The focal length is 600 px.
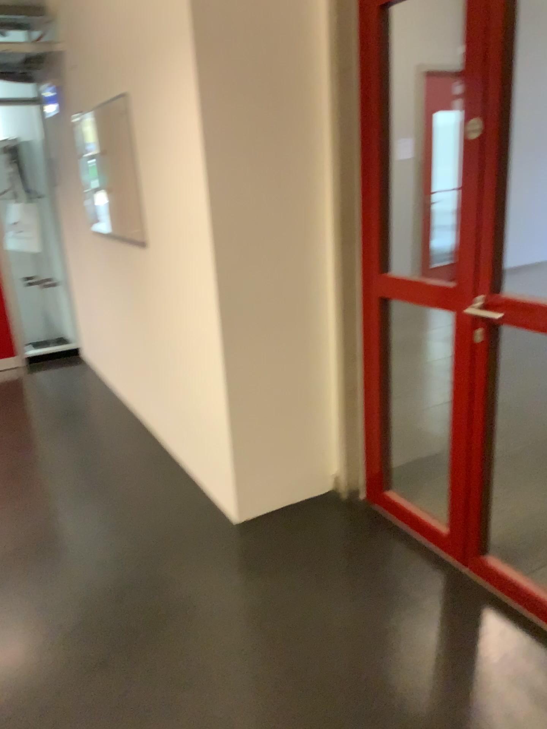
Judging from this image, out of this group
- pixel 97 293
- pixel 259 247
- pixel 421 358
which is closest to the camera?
pixel 259 247

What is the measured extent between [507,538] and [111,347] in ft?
8.33

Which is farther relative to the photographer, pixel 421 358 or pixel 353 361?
pixel 421 358

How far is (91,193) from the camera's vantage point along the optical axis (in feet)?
11.6

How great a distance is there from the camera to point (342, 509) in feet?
9.28

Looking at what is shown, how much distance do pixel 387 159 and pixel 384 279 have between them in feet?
2.28

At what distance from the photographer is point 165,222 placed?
2572 mm

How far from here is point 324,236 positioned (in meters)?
2.58

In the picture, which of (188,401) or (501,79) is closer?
(501,79)

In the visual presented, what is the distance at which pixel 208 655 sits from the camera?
2.02 m

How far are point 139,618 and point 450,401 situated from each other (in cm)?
137

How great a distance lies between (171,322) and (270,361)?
20.1 inches

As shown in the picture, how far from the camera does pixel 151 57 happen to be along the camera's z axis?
7.75 feet

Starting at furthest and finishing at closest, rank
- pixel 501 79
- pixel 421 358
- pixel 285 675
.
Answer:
pixel 421 358
pixel 285 675
pixel 501 79

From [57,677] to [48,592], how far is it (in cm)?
48

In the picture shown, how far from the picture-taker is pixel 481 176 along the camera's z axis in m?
1.86

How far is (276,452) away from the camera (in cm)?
278

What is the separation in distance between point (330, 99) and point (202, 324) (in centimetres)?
104

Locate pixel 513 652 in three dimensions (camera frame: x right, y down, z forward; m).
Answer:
(0.78, 0.96, 1.95)

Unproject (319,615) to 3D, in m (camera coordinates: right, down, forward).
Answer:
(0.17, 0.94, 2.18)

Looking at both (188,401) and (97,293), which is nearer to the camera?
(188,401)

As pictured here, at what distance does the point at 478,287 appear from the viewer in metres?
1.95

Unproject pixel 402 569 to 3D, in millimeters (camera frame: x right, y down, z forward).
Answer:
(512, 844, 2383)
